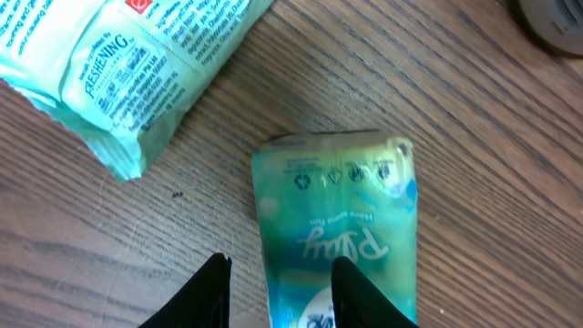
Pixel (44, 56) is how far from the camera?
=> Approximately 78 mm
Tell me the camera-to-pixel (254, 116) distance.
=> Approximately 113 mm
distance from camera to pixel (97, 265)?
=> Approximately 124 mm
